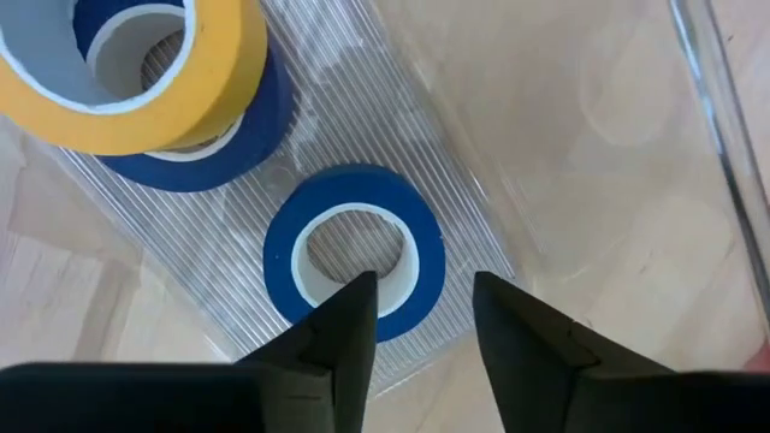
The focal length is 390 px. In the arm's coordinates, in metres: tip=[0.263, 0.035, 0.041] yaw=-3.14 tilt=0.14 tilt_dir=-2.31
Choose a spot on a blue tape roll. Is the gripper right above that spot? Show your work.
Blue tape roll: pixel (353, 250)
Going straight down, the gripper lands at: (409, 254)
Offset right in the image ~ -0.020 m
Offset up in the image ~ -0.006 m
Image right, in the arm's axes = (cos(yaw), sin(yaw)) = (cos(-3.14), sin(-3.14)) = (-1.000, -0.002)
Image up, in the arm's axes = (-sin(yaw), cos(yaw)) = (0.002, -1.000)
Move = offset right * image right + offset up * image up = -0.020 * (-1.000, -0.002) + (-0.006) * (0.002, -1.000) = (0.020, 0.006) m
New position = tip + move = (0.263, 0.035) + (0.020, 0.006) = (0.283, 0.041) m
Distance to move = sqrt(0.020**2 + 0.006**2) = 0.021 m
Lined up (within 0.02 m)? 0.021 >= 0.02, so no
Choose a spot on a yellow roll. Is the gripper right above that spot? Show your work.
Yellow roll: pixel (132, 60)
Going straight down, the gripper lands at: (409, 254)
Offset right in the image ~ -0.088 m
Offset up in the image ~ 0.065 m
Image right, in the arm's axes = (cos(yaw), sin(yaw)) = (cos(-3.14), sin(-3.14)) = (-1.000, -0.002)
Image up, in the arm's axes = (-sin(yaw), cos(yaw)) = (0.002, -1.000)
Move = offset right * image right + offset up * image up = -0.088 * (-1.000, -0.002) + 0.065 * (0.002, -1.000) = (0.088, -0.065) m
New position = tip + move = (0.263, 0.035) + (0.088, -0.065) = (0.351, -0.030) m
Distance to move = sqrt(0.088**2 + (-0.065)**2) = 0.109 m
Lined up (within 0.02 m)? 0.109 >= 0.02, so no
